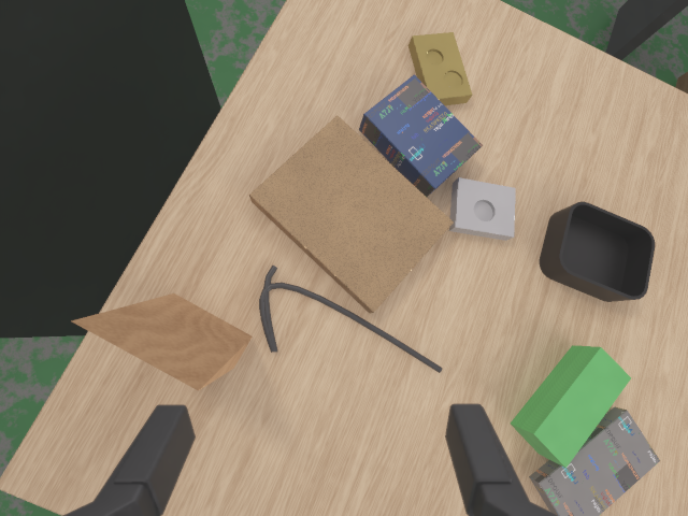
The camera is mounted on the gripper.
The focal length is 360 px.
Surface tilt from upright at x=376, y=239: 90 deg
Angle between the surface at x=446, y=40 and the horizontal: 0 deg
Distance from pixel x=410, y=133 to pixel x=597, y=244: 267mm
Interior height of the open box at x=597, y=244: 30mm
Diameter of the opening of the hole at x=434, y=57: 23mm
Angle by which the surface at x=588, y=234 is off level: 0 deg
